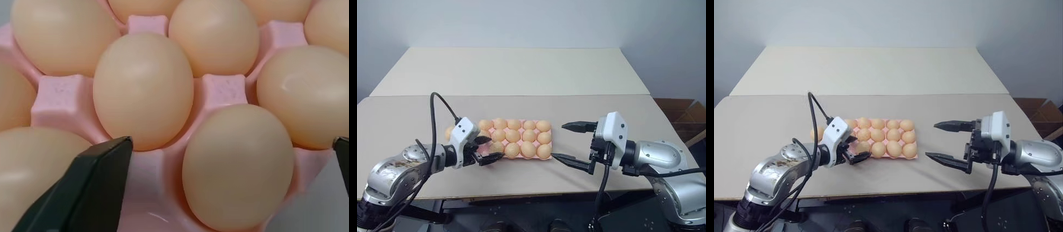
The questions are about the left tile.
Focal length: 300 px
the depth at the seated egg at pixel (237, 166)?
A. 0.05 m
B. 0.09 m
B.
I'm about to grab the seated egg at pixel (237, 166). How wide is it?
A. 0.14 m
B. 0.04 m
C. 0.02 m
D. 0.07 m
B.
